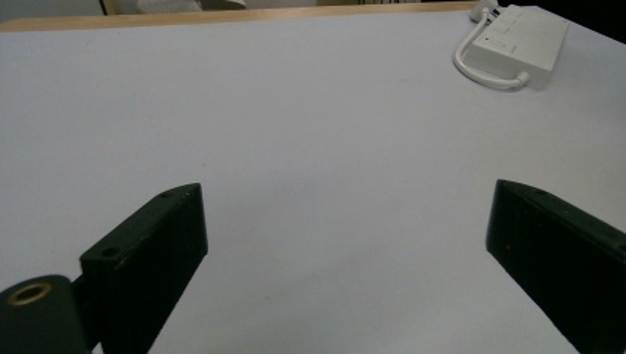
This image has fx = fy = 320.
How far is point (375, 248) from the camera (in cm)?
18.2
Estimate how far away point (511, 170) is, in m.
0.244
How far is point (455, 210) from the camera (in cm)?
20.9
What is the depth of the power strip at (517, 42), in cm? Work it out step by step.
Real span ≈ 8.2 cm
Edges: (484, 31), (556, 56)
Span in the image = √((556 − 484)² + (56 − 31)²) = 76 px
Distance = focal length × real span ÷ span in the image = 320 × 8.2 ÷ 76 = 34.5 cm
